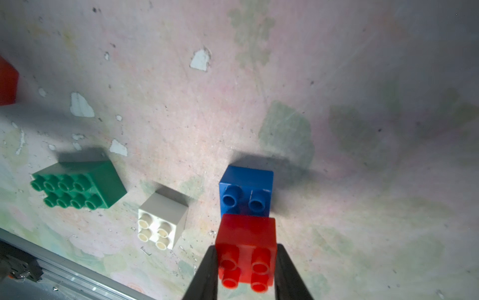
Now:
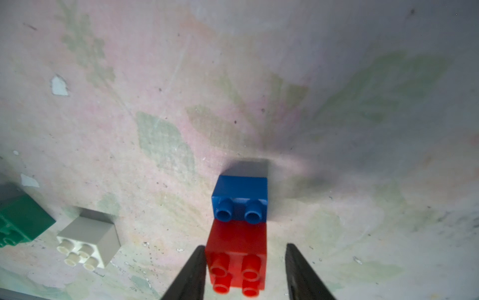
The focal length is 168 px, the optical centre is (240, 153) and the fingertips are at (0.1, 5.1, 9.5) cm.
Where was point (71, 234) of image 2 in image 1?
[152, 210]
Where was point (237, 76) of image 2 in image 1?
[408, 83]
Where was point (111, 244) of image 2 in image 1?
[181, 226]
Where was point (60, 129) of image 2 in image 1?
[178, 103]
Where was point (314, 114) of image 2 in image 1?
[474, 139]
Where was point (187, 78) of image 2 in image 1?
[348, 76]
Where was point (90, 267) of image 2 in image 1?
[163, 246]
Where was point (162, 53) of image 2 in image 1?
[334, 46]
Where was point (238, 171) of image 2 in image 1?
[355, 180]
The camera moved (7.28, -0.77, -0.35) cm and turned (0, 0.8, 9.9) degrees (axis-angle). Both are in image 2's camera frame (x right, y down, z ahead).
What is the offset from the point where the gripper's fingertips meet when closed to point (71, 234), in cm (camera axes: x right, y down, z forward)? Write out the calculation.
In image 1: (152, 210)
Lens distortion: small
Without the rotation = (152, 210) rotated by (0, -0.8, -9.9) degrees = (160, 225)
Shift in x = 160 − 71 = 89 px
Pixels from centre = 160 − 240 = -80 px
Depth = (focal length × move right − pixels from centre × move ahead) ÷ shift = (168 × 7.28 − (-80) × (-0.35)) ÷ 89 = (1223.04 − 28) ÷ 89 = 1195.04 ÷ 89 = 13.4 cm
Right of the camera ≈ -13.5 cm
Down from the camera ≈ 6.0 cm
Offset = (right, down, depth) − fingertips = (-13.5, 6.0, 13.4) − (0.1, 5.1, 9.5) = (-13.6, 0.9, 3.9) cm
Between the fingers? no
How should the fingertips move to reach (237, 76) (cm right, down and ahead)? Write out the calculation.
In image 1: (408, 83)
Lens distortion: small
Without the rotation = (408, 83) rotated by (0, -0.8, -9.9) degrees = (389, 57)
Shift in x = 389 − 237 = 152 px
Pixels from centre = 389 − 240 = 149 px
Depth = (focal length × move right − pixels from centre × move ahead) ÷ shift = (168 × 7.28 − 149 × (-0.35)) ÷ 152 = (1223.04 − (-52.15)) ÷ 152 = 1275.19 ÷ 152 = 8.4 cm
Right of the camera ≈ -0.1 cm
Down from the camera ≈ -3.6 cm
Offset = (right, down, depth) − fingertips = (-0.1, -3.6, 8.4) − (0.1, 5.1, 9.5) = (-0.2, -8.7, -1.1) cm
Between the fingers? no
